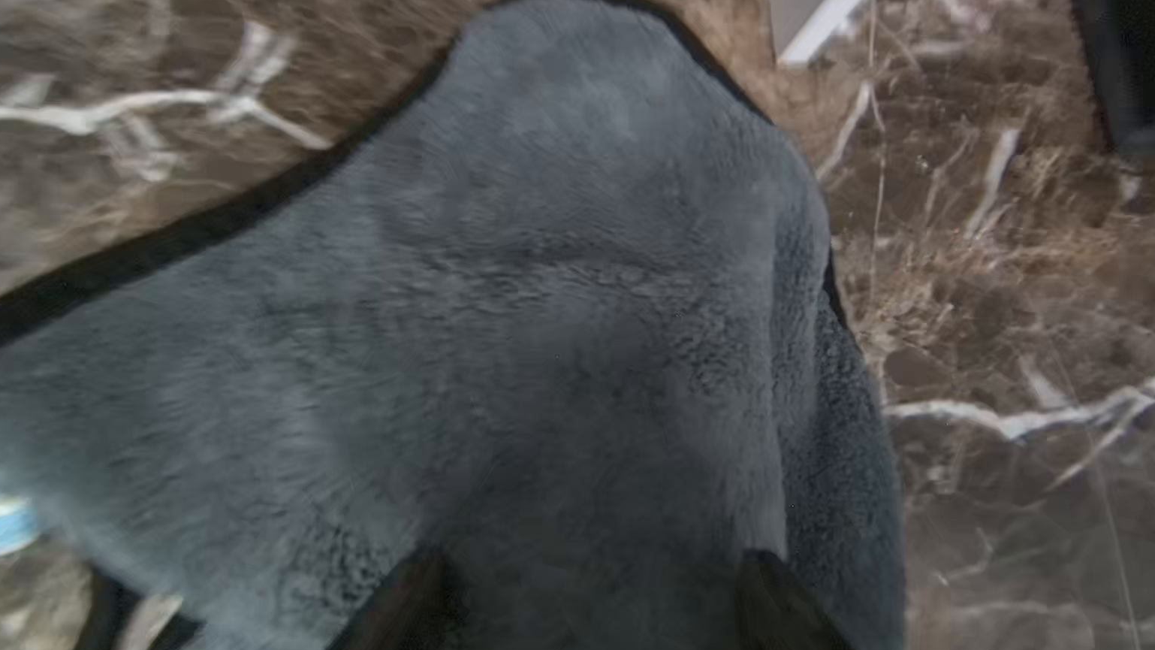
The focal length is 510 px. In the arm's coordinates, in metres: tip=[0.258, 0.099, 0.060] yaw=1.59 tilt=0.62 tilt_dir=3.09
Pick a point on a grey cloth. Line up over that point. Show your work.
Grey cloth: pixel (517, 352)
Spot straight below the gripper: (591, 500)
Error right in the picture ≈ -0.020 m
Error up in the picture ≈ 0.038 m
Picture right, in the arm's axes = (cos(yaw), sin(yaw)) = (cos(1.59), sin(1.59)) = (-0.019, 1.000)
Picture up, in the arm's axes = (-sin(yaw), cos(yaw)) = (-1.000, -0.019)
Move = error right × picture right + error up × picture up = -0.020 × (-0.019, 1.000) + 0.038 × (-1.000, -0.019) = (-0.038, -0.021) m
Target = tip + move = (0.258, 0.099) + (-0.038, -0.021) = (0.220, 0.078) m
Length of the move = √((-0.038)² + (-0.021)²) = 0.043 m
Already lined up (within 0.02 m)? 0.043 ≥ 0.02, so no
